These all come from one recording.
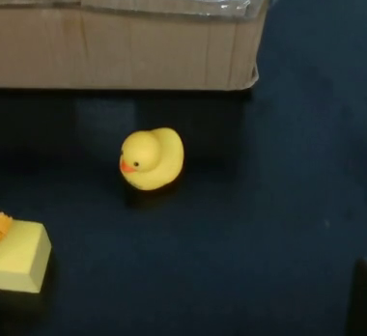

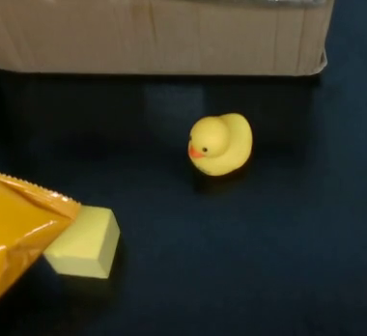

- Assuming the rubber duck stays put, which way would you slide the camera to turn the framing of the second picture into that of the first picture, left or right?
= right
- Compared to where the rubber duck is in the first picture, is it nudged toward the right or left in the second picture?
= right
